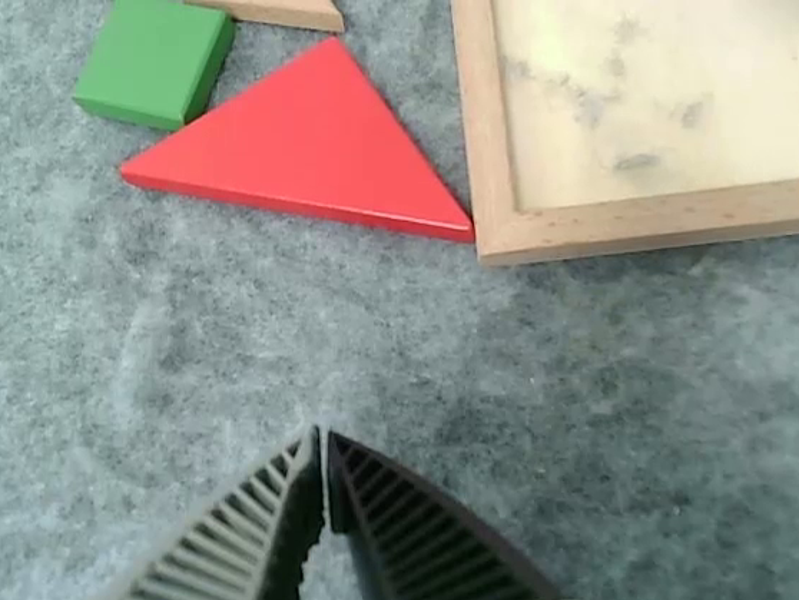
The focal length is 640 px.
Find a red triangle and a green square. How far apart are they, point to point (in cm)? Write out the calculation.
Red triangle: at (310, 142), depth ≈ 16.3 cm
Green square: at (151, 70), depth ≈ 16.8 cm
Offset across the image ≈ 4.6 cm
Depth offset = 16.8 - 16.3 = 0.5 cm
Total distance = √(offset across the image² + depth offset²) = √(4.6² + 0.5²) = 4.6 cm
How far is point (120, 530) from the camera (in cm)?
15.1
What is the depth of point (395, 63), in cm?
16.6
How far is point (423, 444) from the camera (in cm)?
14.6
